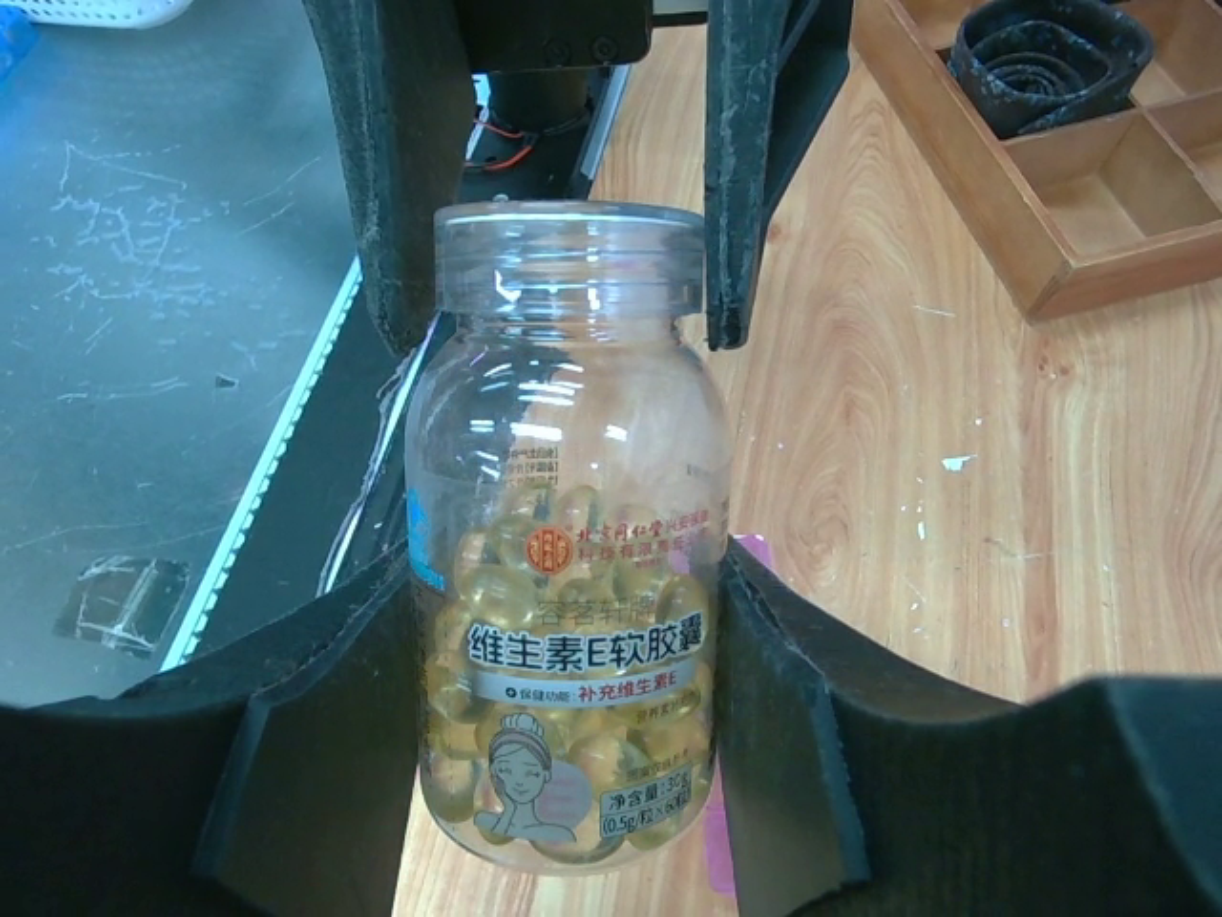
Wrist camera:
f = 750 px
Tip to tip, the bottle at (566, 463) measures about 4in.
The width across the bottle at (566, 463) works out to 2in.
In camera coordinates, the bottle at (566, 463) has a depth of 4in.
